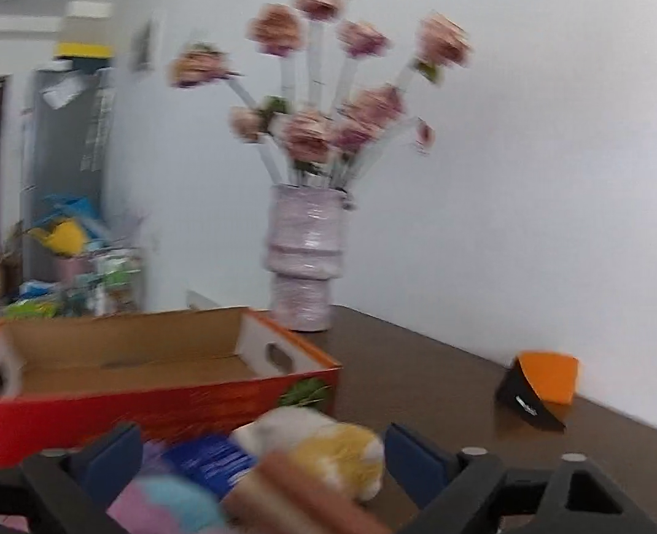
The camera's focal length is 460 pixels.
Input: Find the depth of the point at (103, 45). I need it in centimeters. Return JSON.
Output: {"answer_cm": 292.9}
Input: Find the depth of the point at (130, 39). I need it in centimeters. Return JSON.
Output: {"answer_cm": 232.2}
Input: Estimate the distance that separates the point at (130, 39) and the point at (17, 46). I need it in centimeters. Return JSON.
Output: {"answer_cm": 230.1}
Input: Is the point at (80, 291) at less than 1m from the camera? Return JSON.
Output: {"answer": false}
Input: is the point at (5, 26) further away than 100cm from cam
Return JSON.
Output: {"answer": true}
